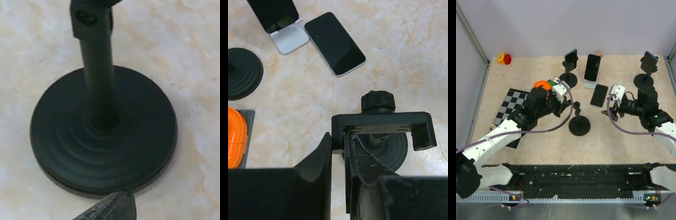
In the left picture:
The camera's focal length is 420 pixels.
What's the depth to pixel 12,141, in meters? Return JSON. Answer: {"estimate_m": 0.358}
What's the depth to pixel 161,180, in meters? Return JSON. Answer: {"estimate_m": 0.340}
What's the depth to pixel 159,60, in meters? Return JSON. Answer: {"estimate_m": 0.384}
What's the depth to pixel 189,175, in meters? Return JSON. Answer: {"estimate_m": 0.341}
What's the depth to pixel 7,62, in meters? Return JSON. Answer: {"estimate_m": 0.385}
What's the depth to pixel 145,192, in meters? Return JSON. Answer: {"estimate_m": 0.337}
